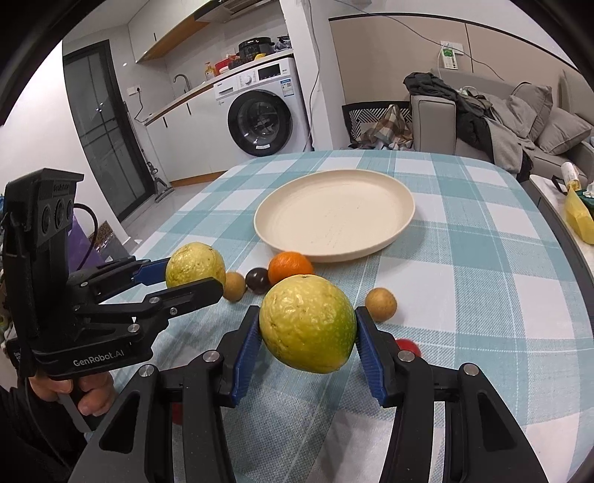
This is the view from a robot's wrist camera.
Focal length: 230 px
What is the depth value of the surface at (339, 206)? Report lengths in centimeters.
The surface at (339, 206) sits about 30.4 centimeters away.
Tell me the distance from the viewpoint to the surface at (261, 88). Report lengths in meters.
Close to 1.190 meters.
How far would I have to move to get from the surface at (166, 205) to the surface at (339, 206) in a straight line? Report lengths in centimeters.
Looks like 222.9 centimeters.
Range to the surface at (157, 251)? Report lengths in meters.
The depth is 0.339 meters.
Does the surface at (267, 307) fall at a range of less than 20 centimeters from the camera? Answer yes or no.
yes
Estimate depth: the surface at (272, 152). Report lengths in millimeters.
It's 1461 millimeters away.
